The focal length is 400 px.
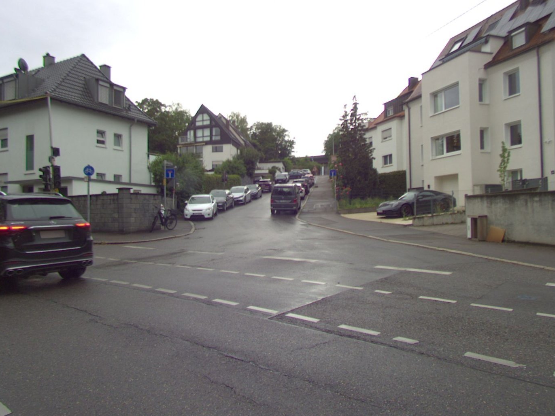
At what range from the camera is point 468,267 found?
326 inches

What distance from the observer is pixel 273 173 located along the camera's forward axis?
3037 inches

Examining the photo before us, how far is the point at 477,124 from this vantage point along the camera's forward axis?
25333 mm

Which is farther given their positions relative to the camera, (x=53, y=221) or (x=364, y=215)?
(x=364, y=215)

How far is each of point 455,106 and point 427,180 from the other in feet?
17.1

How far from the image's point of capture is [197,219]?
2410cm

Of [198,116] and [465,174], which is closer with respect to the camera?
[465,174]

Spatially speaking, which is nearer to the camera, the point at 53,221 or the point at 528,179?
the point at 53,221

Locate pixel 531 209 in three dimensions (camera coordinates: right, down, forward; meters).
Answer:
(7.33, 0.03, 12.00)

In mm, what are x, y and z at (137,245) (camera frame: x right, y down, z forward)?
(-5066, 1324, 14467)

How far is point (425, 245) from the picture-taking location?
11988 millimetres

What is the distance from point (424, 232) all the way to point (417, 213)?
2.13m

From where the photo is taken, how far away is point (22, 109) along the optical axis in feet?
81.8

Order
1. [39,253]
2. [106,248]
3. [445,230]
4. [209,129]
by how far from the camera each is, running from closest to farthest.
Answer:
[39,253], [106,248], [445,230], [209,129]

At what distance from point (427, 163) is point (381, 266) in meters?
22.5

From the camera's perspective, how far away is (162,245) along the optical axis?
1436 centimetres

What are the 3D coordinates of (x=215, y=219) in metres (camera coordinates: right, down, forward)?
(-3.93, 0.73, 25.17)

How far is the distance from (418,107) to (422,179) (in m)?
5.50

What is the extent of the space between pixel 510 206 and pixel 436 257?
15.0ft

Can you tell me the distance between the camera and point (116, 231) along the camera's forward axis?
22.4 ft

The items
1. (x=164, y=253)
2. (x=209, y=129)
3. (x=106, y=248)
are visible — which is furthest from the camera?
(x=209, y=129)

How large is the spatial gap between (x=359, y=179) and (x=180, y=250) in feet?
78.9

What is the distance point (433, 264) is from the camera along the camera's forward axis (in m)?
8.84
